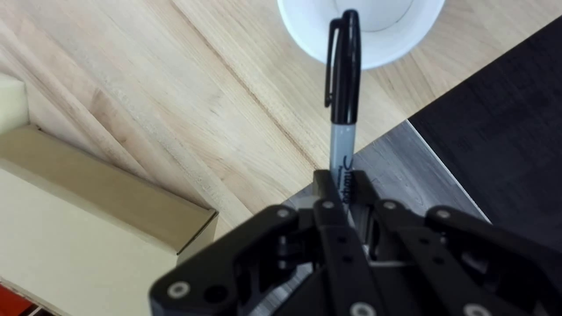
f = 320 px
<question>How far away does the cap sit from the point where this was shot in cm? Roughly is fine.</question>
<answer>Around 14cm.</answer>
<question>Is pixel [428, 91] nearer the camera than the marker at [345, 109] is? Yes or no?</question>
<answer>No.</answer>
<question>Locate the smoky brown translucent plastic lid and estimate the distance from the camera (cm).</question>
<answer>Not visible.</answer>
